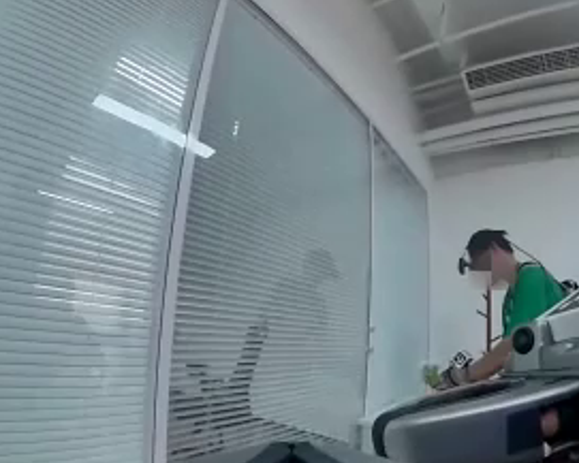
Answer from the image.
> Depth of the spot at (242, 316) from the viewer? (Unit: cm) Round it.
90
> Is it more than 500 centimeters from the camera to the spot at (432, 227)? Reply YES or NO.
NO.
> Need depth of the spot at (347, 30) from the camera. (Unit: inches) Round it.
71
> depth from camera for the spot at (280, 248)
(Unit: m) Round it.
1.08
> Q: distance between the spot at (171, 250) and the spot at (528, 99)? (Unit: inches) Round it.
99
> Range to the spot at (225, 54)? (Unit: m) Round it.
1.01
